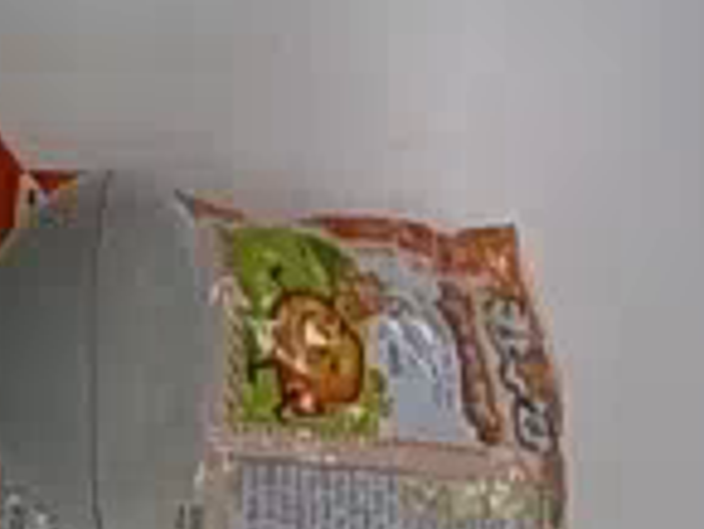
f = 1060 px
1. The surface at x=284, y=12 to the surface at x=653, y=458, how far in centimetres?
Taking depth into account, the surface at x=284, y=12 and the surface at x=653, y=458 are 24 centimetres apart.
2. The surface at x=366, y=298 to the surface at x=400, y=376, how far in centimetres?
Taking depth into account, the surface at x=366, y=298 and the surface at x=400, y=376 are 3 centimetres apart.
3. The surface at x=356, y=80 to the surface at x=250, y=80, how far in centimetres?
Taking depth into account, the surface at x=356, y=80 and the surface at x=250, y=80 are 5 centimetres apart.
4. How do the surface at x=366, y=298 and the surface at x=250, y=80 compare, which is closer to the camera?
Between the surface at x=366, y=298 and the surface at x=250, y=80, the one more in the foreground is the surface at x=366, y=298.
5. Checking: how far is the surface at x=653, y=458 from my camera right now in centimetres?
The distance from the camera to the surface at x=653, y=458 is 46 centimetres.
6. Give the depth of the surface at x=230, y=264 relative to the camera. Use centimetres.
The distance from the camera to the surface at x=230, y=264 is 31 centimetres.
